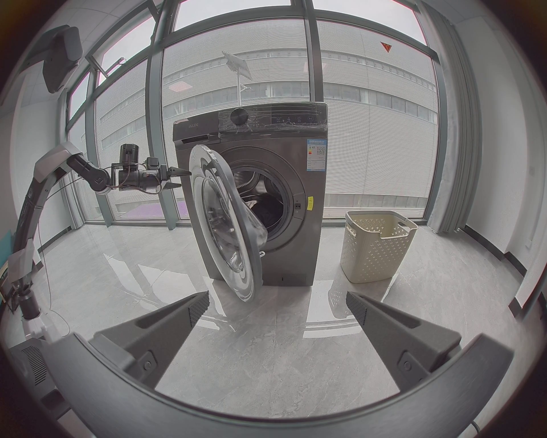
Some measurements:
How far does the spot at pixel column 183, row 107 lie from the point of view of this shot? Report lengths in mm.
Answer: The image puts the spot at pixel column 183, row 107 at a depth of 1030 mm.
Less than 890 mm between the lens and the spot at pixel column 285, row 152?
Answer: Yep
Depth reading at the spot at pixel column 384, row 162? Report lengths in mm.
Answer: The estimated depth of the spot at pixel column 384, row 162 from the camera is 1114 mm.
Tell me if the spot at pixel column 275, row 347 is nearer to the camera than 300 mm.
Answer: Nope
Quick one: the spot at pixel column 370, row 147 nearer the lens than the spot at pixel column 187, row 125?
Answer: Nope
